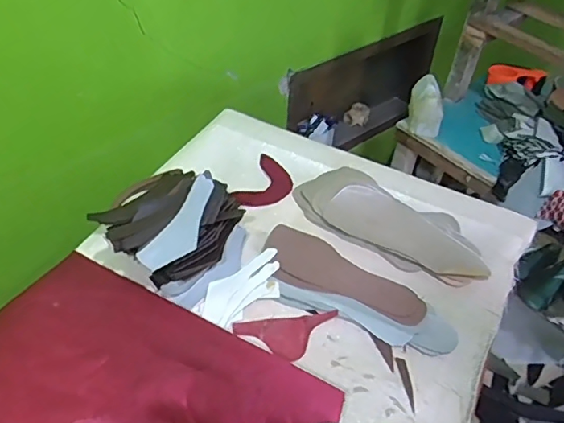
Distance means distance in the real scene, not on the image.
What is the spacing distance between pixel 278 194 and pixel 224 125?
19.7 centimetres

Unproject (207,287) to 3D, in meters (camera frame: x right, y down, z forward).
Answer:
(-0.105, 0.108, 0.748)

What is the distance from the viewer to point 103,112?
1.047 m

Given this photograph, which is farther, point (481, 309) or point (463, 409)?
point (481, 309)

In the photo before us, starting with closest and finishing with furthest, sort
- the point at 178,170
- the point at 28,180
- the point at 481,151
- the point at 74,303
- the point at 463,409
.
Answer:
the point at 463,409
the point at 74,303
the point at 178,170
the point at 28,180
the point at 481,151

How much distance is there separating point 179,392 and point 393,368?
0.889ft

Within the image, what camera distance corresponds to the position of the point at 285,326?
71.5 cm

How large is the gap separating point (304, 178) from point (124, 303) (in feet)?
1.256

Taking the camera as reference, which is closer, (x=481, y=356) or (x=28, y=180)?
(x=481, y=356)

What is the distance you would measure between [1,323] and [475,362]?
637mm

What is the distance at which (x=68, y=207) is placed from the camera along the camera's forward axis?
107.1 cm

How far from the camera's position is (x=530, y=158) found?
3.548ft

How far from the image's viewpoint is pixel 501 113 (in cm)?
122.5

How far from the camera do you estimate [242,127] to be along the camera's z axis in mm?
1002

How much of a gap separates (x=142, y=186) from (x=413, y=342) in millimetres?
520

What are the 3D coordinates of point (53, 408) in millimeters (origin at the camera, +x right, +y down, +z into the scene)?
(-268, 232, 627)

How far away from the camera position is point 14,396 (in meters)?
0.638

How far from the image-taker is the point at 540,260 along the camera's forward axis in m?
1.376

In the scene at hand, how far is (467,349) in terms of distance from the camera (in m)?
0.706

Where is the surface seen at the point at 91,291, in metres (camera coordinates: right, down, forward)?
(-0.260, 0.109, 0.727)

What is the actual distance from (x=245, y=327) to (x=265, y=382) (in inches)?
4.65

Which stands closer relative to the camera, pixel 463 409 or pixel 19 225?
pixel 463 409

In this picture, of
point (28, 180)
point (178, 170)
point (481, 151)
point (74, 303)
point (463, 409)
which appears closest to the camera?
point (463, 409)
